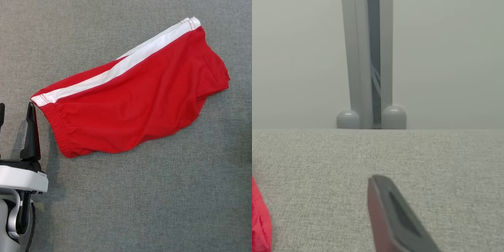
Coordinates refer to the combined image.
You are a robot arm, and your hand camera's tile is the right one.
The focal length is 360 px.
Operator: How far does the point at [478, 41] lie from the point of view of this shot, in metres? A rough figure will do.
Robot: Close to 0.56 metres.
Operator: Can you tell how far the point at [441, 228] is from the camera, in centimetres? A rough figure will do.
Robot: It's roughly 20 centimetres from the lens.
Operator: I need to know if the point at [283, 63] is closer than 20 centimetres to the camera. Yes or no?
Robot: No
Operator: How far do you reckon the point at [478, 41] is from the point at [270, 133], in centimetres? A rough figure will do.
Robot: Around 35 centimetres.
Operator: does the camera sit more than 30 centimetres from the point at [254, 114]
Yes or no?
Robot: Yes
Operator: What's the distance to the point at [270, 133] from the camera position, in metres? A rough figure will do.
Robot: It's 0.32 metres away.
